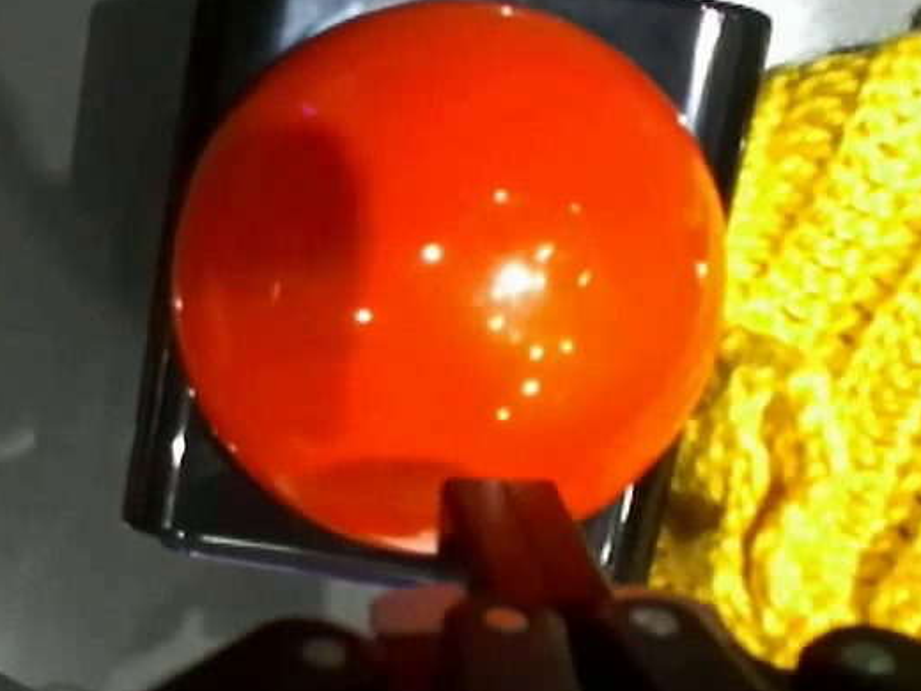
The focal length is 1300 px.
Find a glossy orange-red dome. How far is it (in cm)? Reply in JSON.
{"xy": [452, 245], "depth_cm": 17.6}
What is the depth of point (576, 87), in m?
0.18
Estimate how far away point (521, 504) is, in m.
0.16
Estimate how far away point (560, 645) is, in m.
0.12
